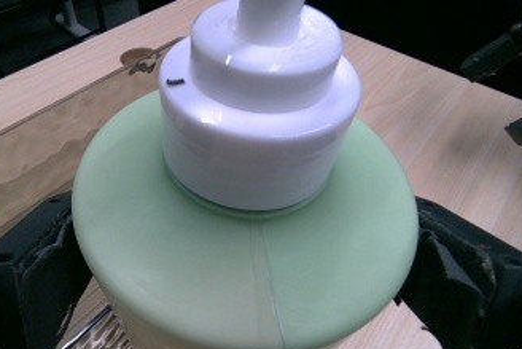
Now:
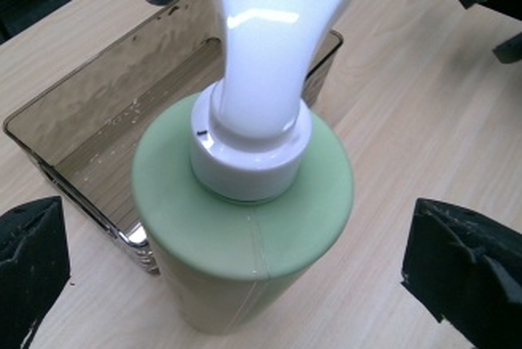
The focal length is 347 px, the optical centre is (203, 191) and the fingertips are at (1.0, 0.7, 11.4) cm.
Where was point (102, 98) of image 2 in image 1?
[39, 167]
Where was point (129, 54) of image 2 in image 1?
[78, 117]
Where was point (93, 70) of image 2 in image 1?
[29, 133]
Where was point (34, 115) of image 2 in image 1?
out of view
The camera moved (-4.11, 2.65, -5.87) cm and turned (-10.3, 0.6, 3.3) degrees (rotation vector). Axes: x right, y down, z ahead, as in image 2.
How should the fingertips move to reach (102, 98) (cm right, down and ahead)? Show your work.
Match in image 1: (39, 167)
Lens distortion: small
Corrected for the turn = (39, 167) rotated by (10.3, -0.6, -3.3) degrees = (27, 113)
Disparity in x = 27 - 102 = -75 px
Pixels from centre = 27 - 203 = -176 px
Depth = (focal length × move right - pixels from centre × move ahead) / disparity = (347 × (-4.11) - (-176) × (-5.87)) / (-75) = (-1426.17 - 1033.12) / (-75) = -2459.29 / (-75) = 32.8 cm
Right of the camera = (x - centre x) × depth / focal length = (102 - 203) × 32.8 / 347 = -9.5 cm
Down from the camera = (y - centre y) × depth / focal length = (98 - 191) × 32.8 / 347 = -8.8 cm
Offset = (right, down, depth) - fingertips = (-9.5, -8.8, 32.8) - (1.0, 0.7, 11.4) = (-10.5, -9.5, 21.4) cm
Is that point where the fingertips would close? no
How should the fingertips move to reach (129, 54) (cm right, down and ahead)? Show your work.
Match in image 1: (78, 117)
Lens distortion: small
Corrected for the turn = (78, 117) rotated by (10.3, -0.6, -3.3) degrees = (61, 56)
Disparity in x = 61 - 129 = -68 px
Pixels from centre = 61 - 203 = -142 px
Depth = (focal length × move right - pixels from centre × move ahead) / disparity = (347 × (-4.11) - (-142) × (-5.87)) / (-68) = (-1426.17 - 833.54) / (-68) = -2259.71 / (-68) = 33.2 cm
Right of the camera = (x - centre x) × depth / focal length = (129 - 203) × 33.2 / 347 = -7.1 cm
Down from the camera = (y - centre y) × depth / focal length = (54 - 191) × 33.2 / 347 = -13.1 cm
Offset = (right, down, depth) - fingertips = (-7.1, -13.1, 33.2) - (1.0, 0.7, 11.4) = (-8.1, -13.8, 21.8) cm
Is that point where the fingertips would close? no
